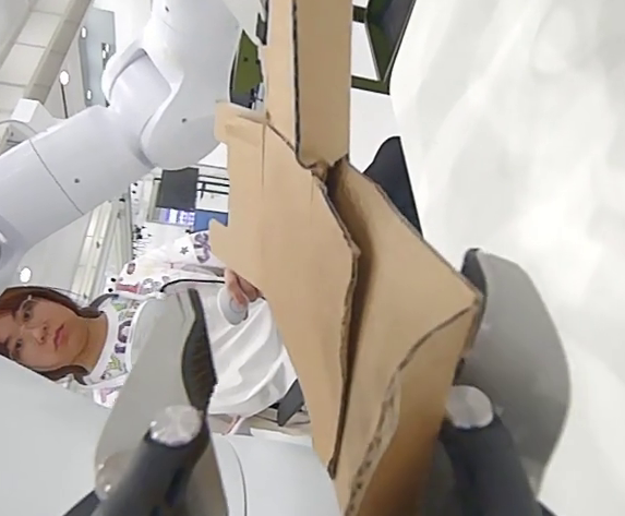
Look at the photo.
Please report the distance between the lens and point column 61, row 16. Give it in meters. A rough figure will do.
5.96 meters

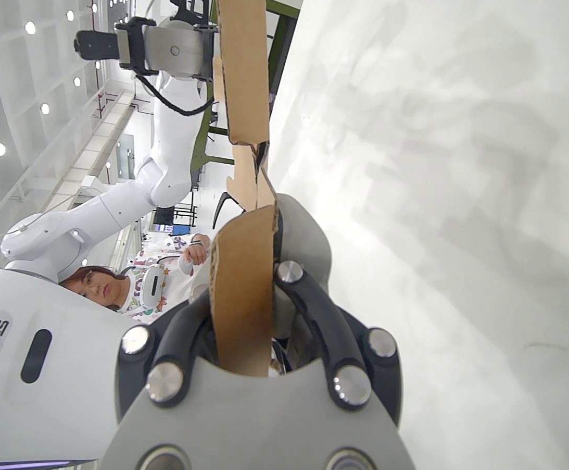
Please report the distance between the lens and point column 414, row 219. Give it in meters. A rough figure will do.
0.25 meters

